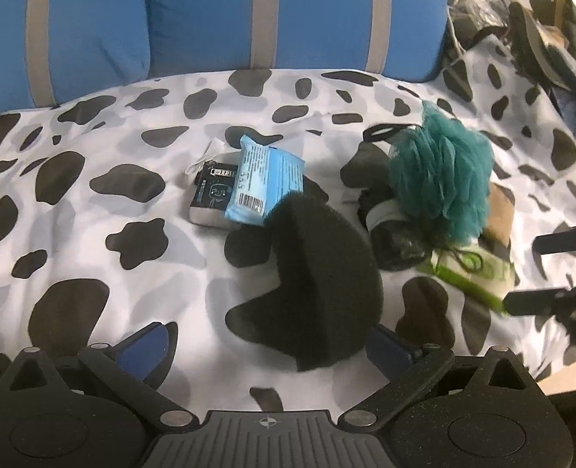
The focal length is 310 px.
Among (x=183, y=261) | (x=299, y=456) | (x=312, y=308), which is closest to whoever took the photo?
(x=299, y=456)

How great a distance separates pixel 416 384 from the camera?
6.9 cm

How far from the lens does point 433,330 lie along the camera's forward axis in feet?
0.78

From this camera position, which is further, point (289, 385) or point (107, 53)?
point (107, 53)

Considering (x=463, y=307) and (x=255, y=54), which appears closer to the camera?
(x=463, y=307)

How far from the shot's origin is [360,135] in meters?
0.40

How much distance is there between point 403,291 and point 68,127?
498 mm

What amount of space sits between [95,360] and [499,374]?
0.412 feet

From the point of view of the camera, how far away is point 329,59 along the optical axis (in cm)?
50.4

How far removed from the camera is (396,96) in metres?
0.47

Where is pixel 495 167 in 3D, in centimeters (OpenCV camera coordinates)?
(34.9, -11.7, 43.1)

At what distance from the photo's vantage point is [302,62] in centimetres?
49.9

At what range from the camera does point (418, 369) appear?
7.6 centimetres

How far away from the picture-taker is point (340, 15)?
0.45 metres

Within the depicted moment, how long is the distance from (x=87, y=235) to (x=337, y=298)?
22.8 centimetres

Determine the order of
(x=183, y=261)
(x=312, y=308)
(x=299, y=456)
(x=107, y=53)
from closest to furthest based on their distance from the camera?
1. (x=299, y=456)
2. (x=312, y=308)
3. (x=183, y=261)
4. (x=107, y=53)

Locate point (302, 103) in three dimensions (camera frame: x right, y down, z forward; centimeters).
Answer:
(2.5, -20.3, 45.4)

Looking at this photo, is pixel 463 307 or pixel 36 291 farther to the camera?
pixel 463 307

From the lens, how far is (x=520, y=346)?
0.819 feet

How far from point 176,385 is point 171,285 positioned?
82 mm

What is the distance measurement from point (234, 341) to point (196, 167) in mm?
203

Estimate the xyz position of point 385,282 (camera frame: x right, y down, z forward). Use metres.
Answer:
(0.088, 0.042, 0.266)

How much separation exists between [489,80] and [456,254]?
1.597 feet
